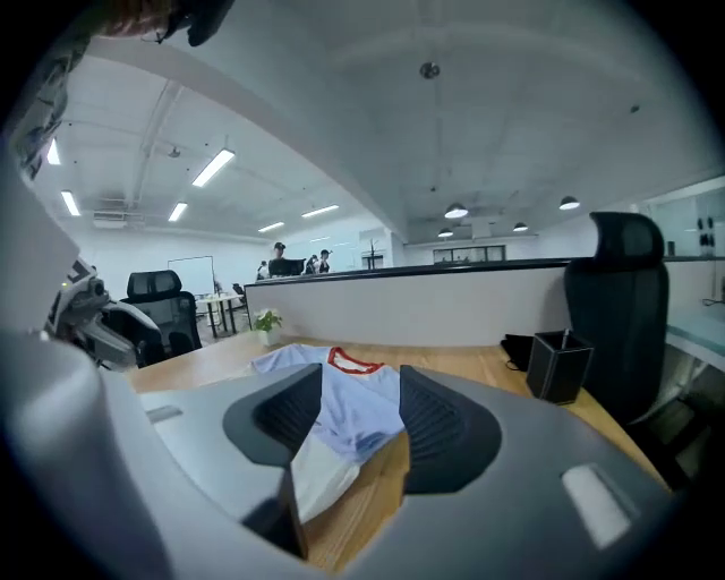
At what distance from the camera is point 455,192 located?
14.455 ft

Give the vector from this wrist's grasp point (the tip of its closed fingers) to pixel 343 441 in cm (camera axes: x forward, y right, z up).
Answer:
(9.4, -2.1, -18.0)

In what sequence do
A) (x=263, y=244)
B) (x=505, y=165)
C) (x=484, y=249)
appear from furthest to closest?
(x=263, y=244)
(x=484, y=249)
(x=505, y=165)

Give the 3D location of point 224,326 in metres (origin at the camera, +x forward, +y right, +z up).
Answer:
(3.122, -3.035, -0.943)

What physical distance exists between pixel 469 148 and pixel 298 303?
421.3 cm

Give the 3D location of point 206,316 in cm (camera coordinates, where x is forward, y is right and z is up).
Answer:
(376.0, -434.7, -90.9)

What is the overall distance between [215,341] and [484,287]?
3.884 m

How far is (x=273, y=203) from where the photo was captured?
4925mm

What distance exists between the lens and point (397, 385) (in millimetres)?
341

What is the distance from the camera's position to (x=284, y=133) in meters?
1.023

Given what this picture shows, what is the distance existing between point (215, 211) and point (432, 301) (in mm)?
6706

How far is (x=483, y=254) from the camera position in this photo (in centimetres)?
533.0

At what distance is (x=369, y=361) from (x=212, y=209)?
21.675 feet

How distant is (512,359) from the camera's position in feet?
1.139

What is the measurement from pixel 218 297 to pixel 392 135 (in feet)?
14.898

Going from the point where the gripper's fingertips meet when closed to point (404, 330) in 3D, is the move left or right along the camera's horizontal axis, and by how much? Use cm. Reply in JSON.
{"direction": "right", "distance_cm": 14.8}

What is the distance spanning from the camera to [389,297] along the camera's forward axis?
561mm

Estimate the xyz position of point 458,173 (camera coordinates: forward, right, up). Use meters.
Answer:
(3.546, 2.398, 2.772)

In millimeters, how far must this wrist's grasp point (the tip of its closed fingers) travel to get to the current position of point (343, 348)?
511

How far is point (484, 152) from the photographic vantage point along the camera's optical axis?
2.622m

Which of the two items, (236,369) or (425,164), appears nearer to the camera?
(236,369)

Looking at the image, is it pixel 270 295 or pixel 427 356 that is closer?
pixel 427 356

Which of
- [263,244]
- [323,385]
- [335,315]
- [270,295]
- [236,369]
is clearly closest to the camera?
[323,385]

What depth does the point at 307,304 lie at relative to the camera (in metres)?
0.682

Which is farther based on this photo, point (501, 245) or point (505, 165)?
point (501, 245)

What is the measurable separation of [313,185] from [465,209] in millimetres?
3944

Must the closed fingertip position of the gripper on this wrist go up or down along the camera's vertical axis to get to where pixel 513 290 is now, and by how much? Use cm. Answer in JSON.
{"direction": "up", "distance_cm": 3.3}
